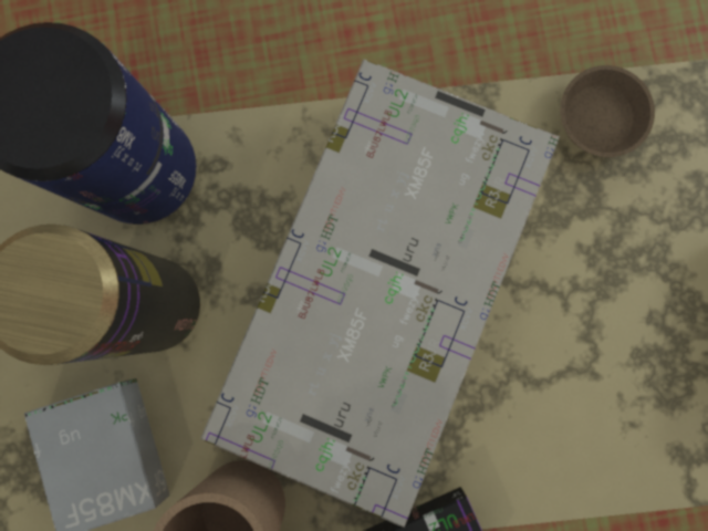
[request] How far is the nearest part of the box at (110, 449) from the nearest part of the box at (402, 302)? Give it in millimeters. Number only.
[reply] 41
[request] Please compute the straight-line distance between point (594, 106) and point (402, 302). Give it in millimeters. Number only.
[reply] 171
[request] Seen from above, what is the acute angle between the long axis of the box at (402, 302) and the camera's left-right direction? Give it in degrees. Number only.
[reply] 67
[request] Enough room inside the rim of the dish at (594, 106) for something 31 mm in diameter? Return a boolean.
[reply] True
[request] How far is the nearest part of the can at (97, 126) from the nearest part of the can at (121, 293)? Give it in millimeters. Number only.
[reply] 20
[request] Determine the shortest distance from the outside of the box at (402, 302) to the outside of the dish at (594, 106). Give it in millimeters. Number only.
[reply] 22
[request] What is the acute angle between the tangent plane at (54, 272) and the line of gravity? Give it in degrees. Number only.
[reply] 90
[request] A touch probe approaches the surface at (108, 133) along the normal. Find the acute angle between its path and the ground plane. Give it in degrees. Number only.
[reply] 45
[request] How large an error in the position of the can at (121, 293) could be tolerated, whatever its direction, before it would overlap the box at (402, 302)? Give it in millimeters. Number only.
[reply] 36
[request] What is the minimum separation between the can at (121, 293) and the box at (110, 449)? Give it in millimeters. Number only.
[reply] 16
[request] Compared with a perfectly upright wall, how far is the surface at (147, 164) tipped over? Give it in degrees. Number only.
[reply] 0
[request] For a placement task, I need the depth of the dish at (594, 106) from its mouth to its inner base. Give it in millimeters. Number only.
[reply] 12
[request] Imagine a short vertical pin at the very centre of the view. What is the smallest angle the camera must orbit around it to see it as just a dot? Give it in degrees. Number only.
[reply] 5
